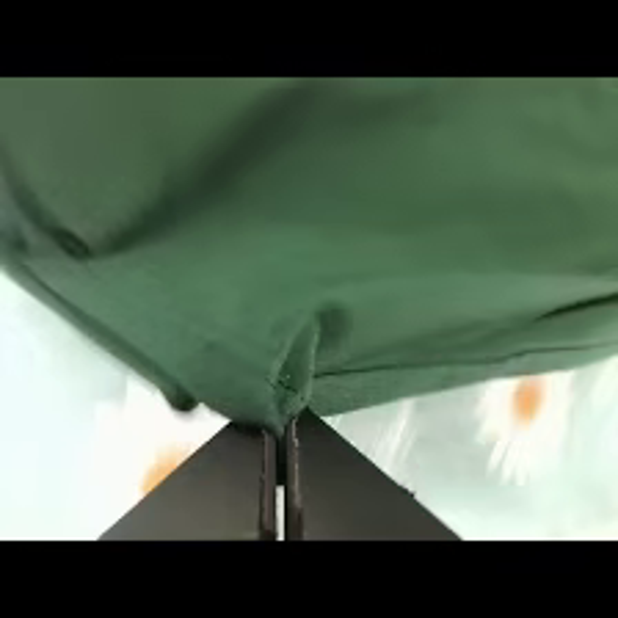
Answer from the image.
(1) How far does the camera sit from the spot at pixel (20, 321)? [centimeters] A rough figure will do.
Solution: 33 centimeters
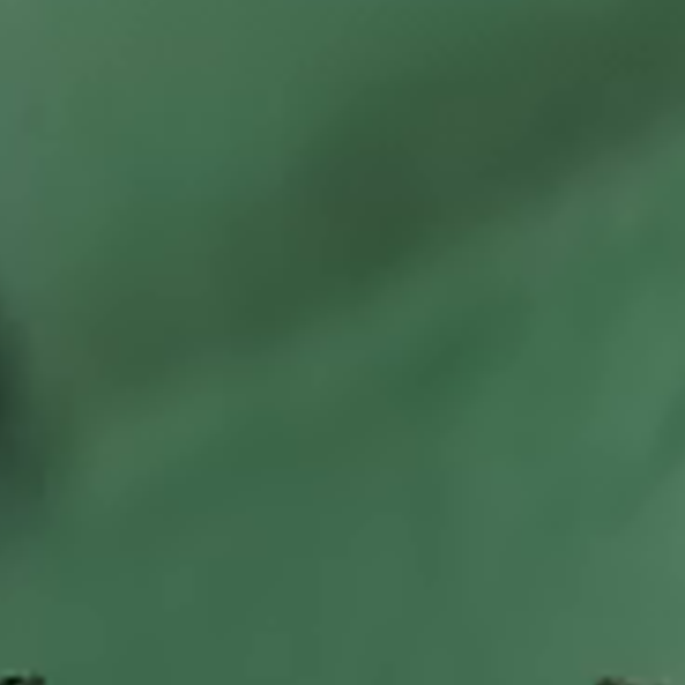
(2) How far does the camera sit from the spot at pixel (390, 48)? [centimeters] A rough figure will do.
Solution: 31 centimeters
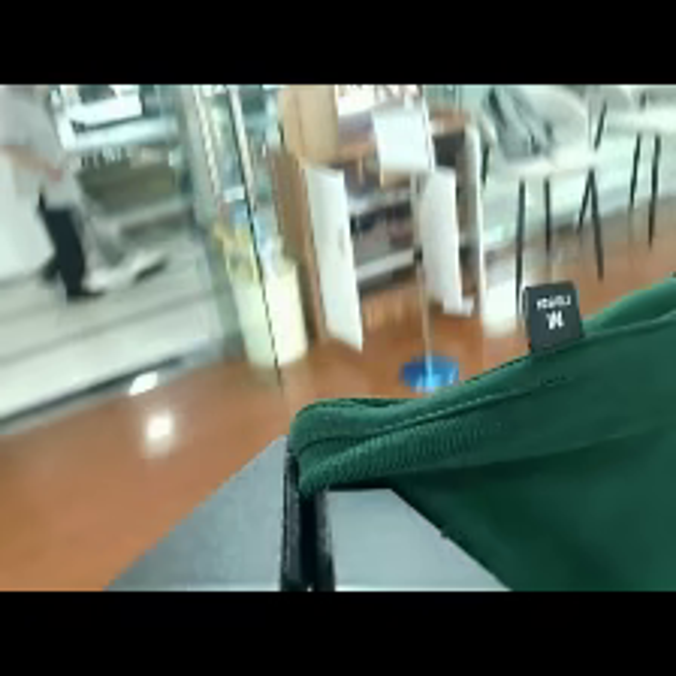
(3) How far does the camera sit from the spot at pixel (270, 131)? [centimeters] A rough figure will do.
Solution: 286 centimeters
